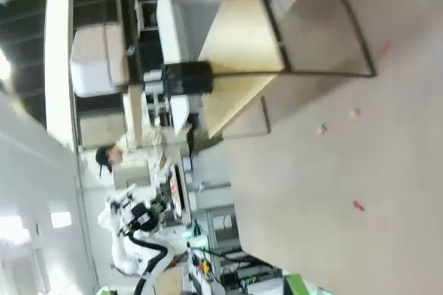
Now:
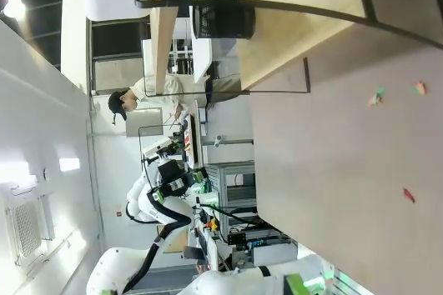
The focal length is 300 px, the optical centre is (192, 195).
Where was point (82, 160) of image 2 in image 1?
[73, 215]
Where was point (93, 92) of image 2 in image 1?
[80, 147]
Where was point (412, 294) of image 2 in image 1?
[375, 291]
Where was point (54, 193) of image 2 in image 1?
[48, 248]
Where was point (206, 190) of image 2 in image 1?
[196, 234]
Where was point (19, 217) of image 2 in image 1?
[15, 271]
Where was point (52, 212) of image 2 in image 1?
[46, 265]
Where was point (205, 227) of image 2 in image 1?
[198, 271]
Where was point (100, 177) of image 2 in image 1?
[92, 230]
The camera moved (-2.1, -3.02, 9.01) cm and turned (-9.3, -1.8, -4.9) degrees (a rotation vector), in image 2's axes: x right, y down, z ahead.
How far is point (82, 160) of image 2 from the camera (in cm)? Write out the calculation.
Match in image 1: (73, 215)
Lens distortion: too large to triangulate
Estimated depth ≈ 528.7 cm
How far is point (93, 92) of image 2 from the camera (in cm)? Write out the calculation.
Match in image 1: (80, 147)
Lens distortion: too large to triangulate
Estimated depth ≈ 566.6 cm
